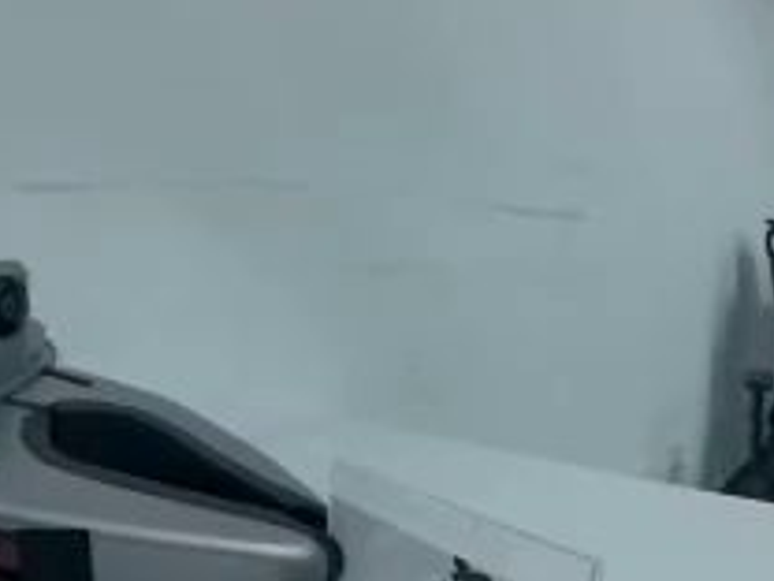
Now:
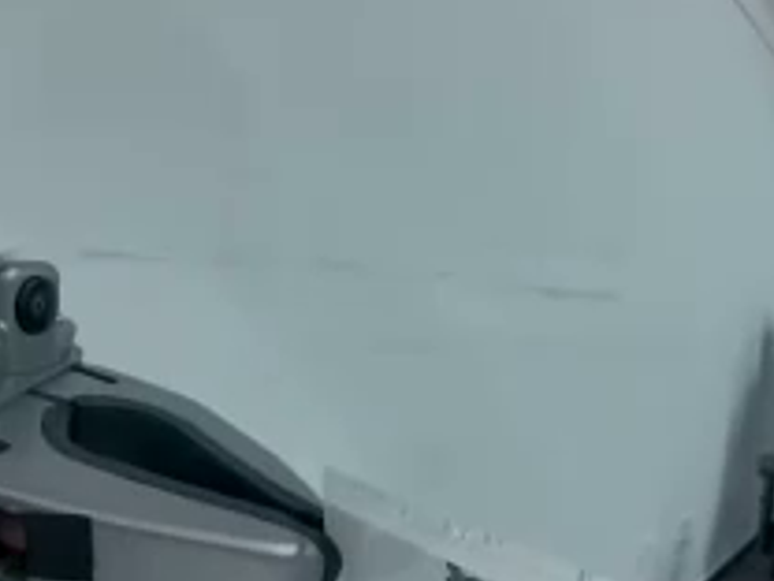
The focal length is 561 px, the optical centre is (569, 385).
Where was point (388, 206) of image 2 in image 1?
[338, 125]
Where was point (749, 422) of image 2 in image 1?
[731, 340]
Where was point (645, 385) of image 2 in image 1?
[622, 306]
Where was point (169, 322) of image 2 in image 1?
[120, 252]
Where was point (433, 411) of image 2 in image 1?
[404, 335]
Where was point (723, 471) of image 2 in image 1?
[709, 388]
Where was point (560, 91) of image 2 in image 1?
[506, 6]
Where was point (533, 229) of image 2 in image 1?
[491, 146]
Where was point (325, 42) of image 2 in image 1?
out of view
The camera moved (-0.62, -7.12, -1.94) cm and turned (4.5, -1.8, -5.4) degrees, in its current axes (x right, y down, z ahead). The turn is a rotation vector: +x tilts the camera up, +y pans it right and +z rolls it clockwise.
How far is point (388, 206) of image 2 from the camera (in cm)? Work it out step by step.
In image 1: (338, 125)
Lens distortion: too large to triangulate
Estimated depth ≈ 72.5 cm
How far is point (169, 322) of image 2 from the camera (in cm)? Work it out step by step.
In image 1: (120, 252)
Lens distortion: too large to triangulate
Estimated depth ≈ 51.9 cm
